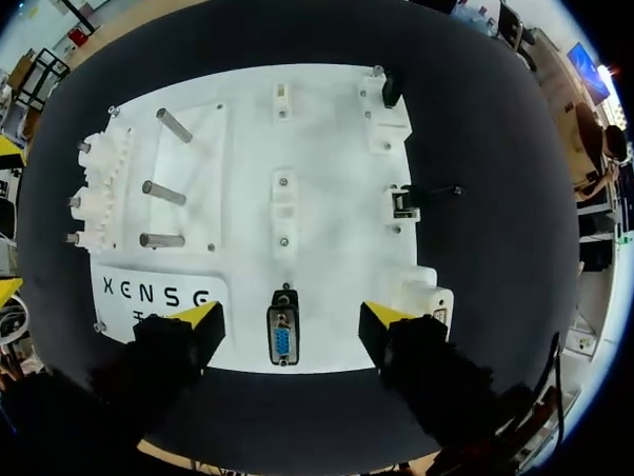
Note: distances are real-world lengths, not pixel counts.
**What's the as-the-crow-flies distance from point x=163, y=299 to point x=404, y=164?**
Approx. 21.2 cm.

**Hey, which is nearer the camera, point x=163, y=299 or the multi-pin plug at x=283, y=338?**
The multi-pin plug at x=283, y=338.

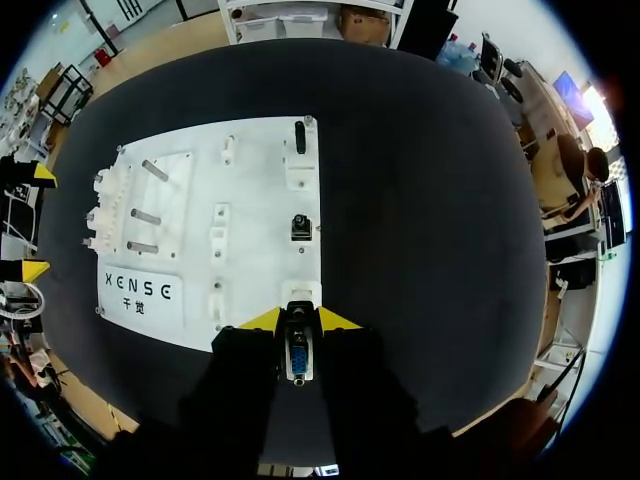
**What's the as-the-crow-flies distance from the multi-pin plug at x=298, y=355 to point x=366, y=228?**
Approx. 13.5 cm.

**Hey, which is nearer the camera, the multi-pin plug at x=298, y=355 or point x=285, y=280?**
The multi-pin plug at x=298, y=355.

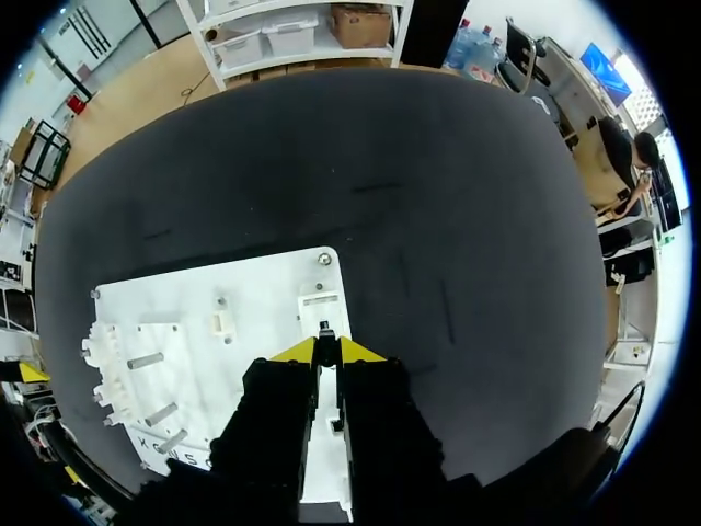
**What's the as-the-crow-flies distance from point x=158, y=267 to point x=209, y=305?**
Approx. 7.3 cm.

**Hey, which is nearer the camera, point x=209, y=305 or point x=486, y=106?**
Point x=209, y=305.

